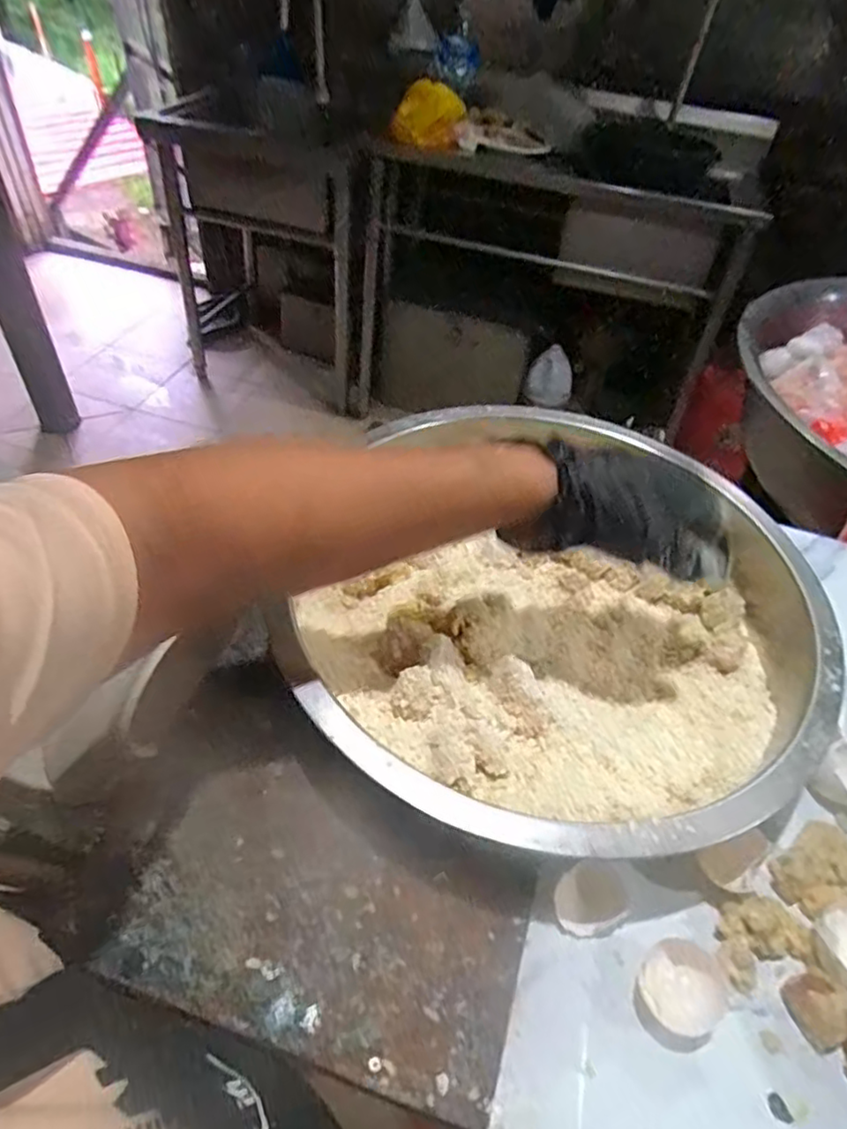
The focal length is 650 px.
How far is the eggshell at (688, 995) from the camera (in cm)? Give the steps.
Opposite edges: (682, 940), (682, 1038)
Physical size ~ 5.2 cm
Apparent size = 1038 - 940 = 98 px
Depth = focal length * physical size / apparent size = 650 * 5.2 / 98 = 34.5 cm
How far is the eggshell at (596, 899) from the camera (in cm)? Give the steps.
Opposite edges: (553, 900), (631, 900)
Physical size ~ 4.4 cm
Apparent size = 631 - 553 = 78 px
Depth = focal length * physical size / apparent size = 650 * 4.4 / 78 = 36.7 cm
